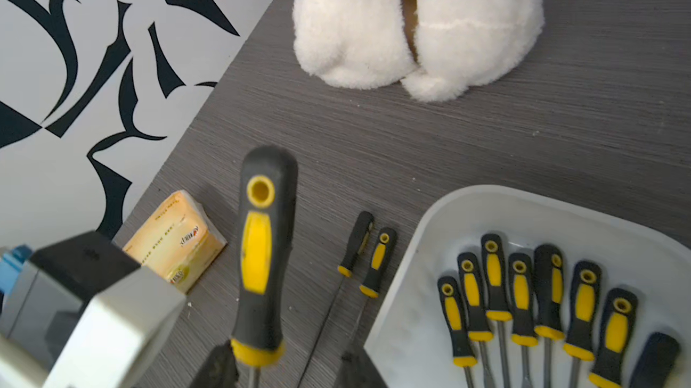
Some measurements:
Prompt: How far is the plush toy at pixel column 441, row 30 beyond where the jaws currently end, along the gripper axis?
Response: 27.2 centimeters in the pointing direction.

Prompt: Is the plush toy right of the gripper or left of it?
Response: For the plush toy, it's right.

Prompt: From the camera's perspective on the wrist, up or down to point at the plush toy?
Response: That's a move up.

